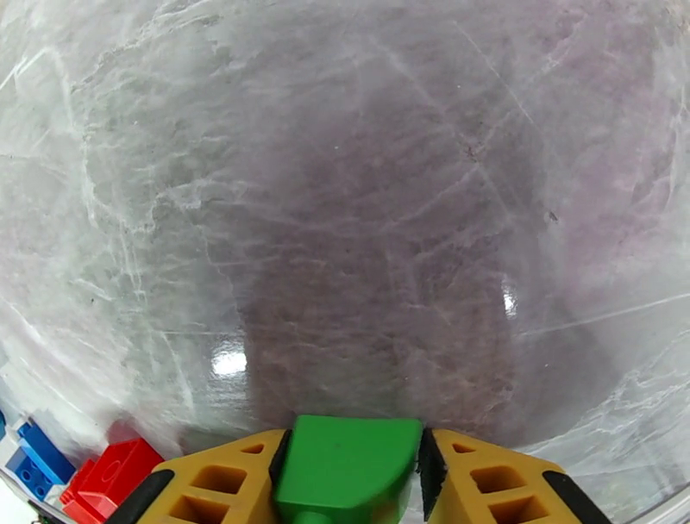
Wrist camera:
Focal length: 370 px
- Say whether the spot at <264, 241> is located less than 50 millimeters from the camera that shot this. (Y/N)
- N
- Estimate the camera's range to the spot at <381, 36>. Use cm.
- Looks like 5.6 centimeters.
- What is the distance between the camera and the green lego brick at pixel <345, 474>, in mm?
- It's about 71 millimeters away.
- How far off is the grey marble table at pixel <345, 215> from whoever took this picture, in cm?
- Depth: 6.9 centimeters.
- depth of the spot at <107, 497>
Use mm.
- Approximately 75 millimeters.
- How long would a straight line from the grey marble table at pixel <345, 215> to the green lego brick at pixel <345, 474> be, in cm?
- approx 5.6 centimeters
